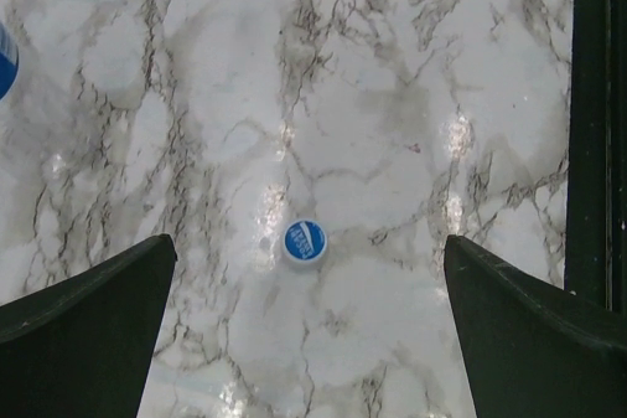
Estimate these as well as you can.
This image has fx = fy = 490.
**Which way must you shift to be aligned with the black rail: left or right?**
right

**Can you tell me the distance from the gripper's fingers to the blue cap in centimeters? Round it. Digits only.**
15

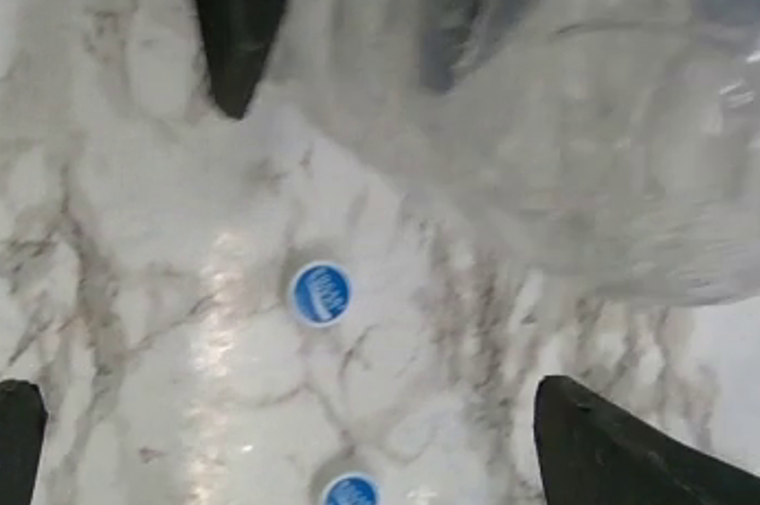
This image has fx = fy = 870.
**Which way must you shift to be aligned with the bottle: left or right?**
right

